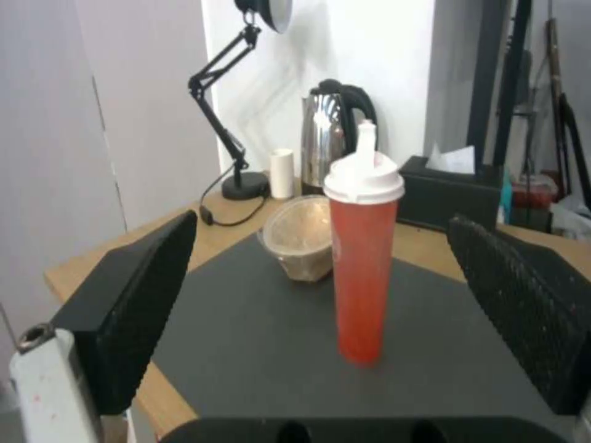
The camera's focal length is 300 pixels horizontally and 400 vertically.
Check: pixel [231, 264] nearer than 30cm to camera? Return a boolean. False
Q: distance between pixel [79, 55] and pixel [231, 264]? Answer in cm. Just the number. 83.9
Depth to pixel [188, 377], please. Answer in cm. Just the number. 38.0
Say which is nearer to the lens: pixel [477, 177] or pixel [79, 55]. pixel [477, 177]
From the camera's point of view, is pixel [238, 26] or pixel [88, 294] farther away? pixel [238, 26]
